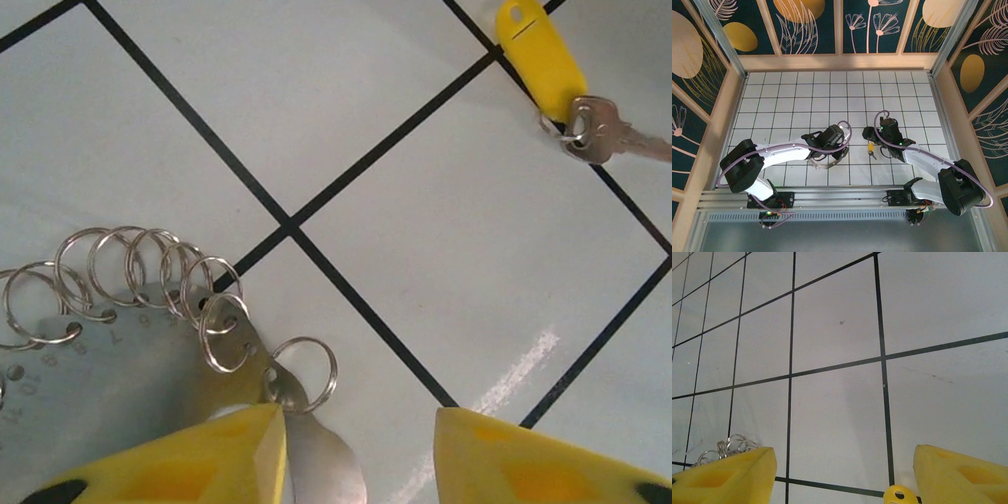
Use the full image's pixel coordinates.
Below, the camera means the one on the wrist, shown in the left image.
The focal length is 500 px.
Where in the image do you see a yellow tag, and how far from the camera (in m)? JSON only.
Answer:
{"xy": [541, 52], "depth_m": 0.174}

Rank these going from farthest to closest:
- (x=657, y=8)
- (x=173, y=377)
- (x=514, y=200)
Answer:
1. (x=657, y=8)
2. (x=514, y=200)
3. (x=173, y=377)

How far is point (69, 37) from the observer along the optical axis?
15.8 centimetres

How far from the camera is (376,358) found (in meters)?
0.158

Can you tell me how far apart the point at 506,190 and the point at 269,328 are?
94 millimetres

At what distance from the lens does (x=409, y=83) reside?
0.566ft

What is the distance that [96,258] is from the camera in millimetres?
150

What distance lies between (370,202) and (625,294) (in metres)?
0.097

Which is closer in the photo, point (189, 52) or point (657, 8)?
point (189, 52)

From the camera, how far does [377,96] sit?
170mm

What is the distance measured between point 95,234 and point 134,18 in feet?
0.236

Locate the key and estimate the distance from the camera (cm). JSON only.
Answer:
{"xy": [620, 136], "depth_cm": 17.8}

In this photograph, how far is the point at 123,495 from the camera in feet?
0.209

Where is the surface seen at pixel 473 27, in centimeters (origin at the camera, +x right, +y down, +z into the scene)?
(5.1, -8.2, 17.9)

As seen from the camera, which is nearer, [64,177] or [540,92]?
[64,177]

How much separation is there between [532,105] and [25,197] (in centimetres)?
17.0

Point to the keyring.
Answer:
(80, 310)

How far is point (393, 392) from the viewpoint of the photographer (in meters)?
0.157

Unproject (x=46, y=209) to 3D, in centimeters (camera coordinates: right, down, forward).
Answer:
(-8.6, -1.3, 15.0)

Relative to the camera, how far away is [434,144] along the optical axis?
0.560 feet
